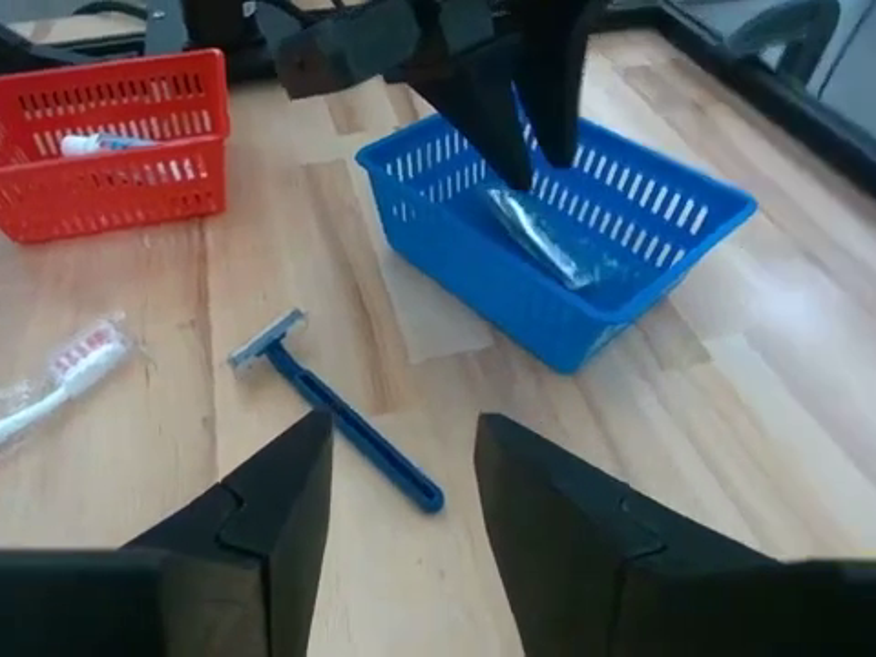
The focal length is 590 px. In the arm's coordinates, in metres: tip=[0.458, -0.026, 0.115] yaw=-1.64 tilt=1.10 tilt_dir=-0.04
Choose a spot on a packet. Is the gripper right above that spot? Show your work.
Packet: pixel (548, 241)
Going straight down, the gripper lands at: (414, 632)
Offset right in the picture ≈ 0.082 m
Offset up in the picture ≈ 0.187 m
Picture right, in the arm's axes = (cos(yaw), sin(yaw)) = (cos(-1.64), sin(-1.64)) = (-0.069, -0.998)
Picture up, in the arm's axes = (-sin(yaw), cos(yaw)) = (0.998, -0.069)
Move = offset right × picture right + offset up × picture up = 0.082 × (-0.069, -0.998) + 0.187 × (0.998, -0.069) = (0.181, -0.095) m
Goal = tip + move = (0.458, -0.026) + (0.181, -0.095) = (0.639, -0.121) m
Length of the move = √(0.181² + (-0.095)²) = 0.204 m
Lined up (within 0.02 m)? 0.204 ≥ 0.02, so no
